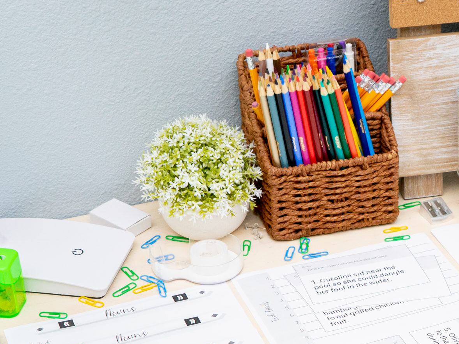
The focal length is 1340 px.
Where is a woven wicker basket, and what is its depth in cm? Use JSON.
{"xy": [321, 180], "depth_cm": 111.0}
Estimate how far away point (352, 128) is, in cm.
112.0
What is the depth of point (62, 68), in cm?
110.3
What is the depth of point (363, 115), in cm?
112.4
